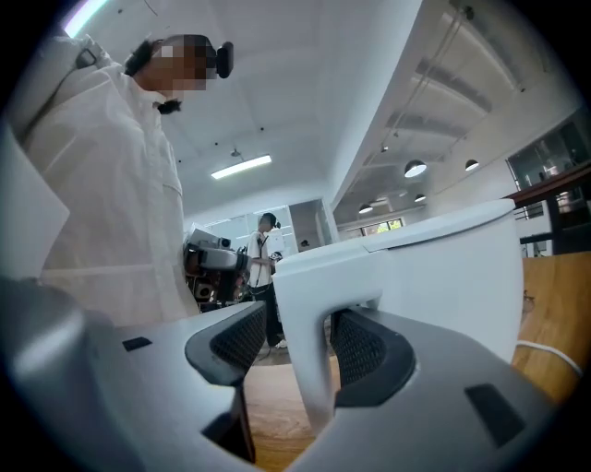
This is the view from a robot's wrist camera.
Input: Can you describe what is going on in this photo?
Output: A gripper with dark textured pads is positioned around part of a smooth white object above a wooden surface. A person in a white top stands close by on the left, and another person stands further back near some equipment. The room is bright, with white walls and lights on the ceiling.
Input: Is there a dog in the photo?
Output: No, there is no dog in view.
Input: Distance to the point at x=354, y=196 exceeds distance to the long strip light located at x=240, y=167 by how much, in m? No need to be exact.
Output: 2.6 m
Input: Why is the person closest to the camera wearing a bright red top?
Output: The top worn by the person closest to the camera is white, not red.
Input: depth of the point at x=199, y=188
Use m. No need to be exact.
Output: 3.7 m
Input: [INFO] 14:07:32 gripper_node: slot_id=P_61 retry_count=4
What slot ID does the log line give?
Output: The log line gives the slot ID as P_61.
